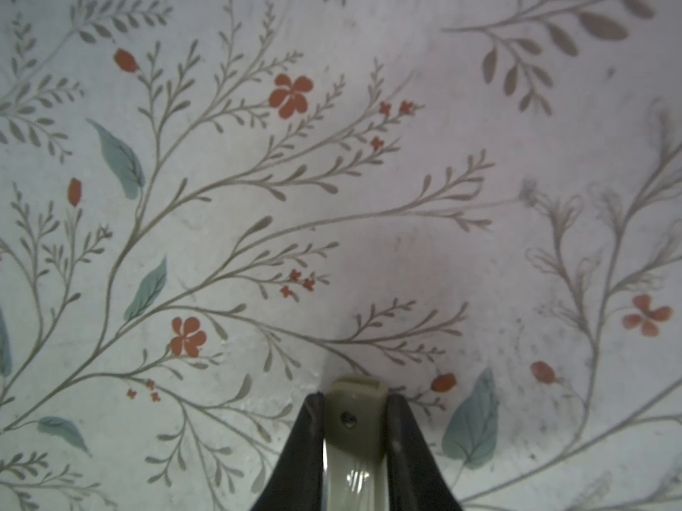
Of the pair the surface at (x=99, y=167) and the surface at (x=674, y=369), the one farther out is the surface at (x=99, y=167).
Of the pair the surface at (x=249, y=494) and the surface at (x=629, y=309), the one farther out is the surface at (x=249, y=494).
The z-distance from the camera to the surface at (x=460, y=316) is 9.2 cm.
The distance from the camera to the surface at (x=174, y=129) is 10.6 cm.
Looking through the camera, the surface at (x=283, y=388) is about 10.7 cm away.
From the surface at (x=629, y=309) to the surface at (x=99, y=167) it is 18.8 cm.
